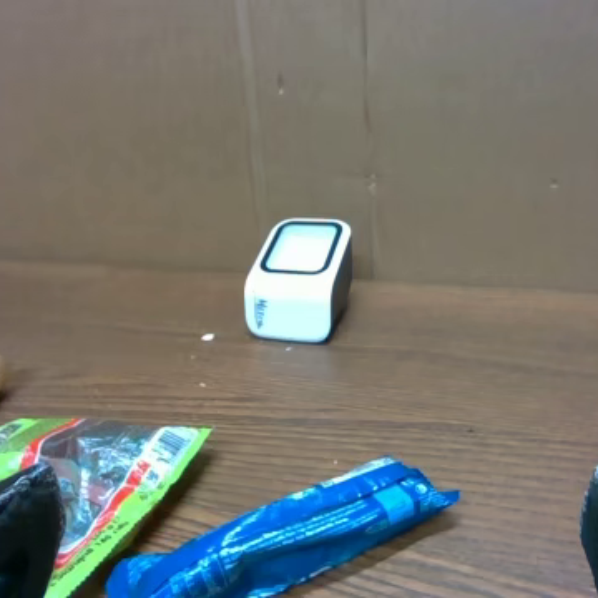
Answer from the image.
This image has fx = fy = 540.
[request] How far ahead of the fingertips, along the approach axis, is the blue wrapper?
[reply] Around 5.1 inches forward.
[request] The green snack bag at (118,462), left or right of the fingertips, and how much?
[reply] Probably 5.2 inches to the left.
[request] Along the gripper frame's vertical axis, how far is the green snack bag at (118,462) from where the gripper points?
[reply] Move the gripper 6.7 inches down.
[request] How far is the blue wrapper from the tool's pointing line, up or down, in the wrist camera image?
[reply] Looks like 6.0 inches down.
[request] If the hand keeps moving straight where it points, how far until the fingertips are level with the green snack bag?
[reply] Estimated 7.8 inches.
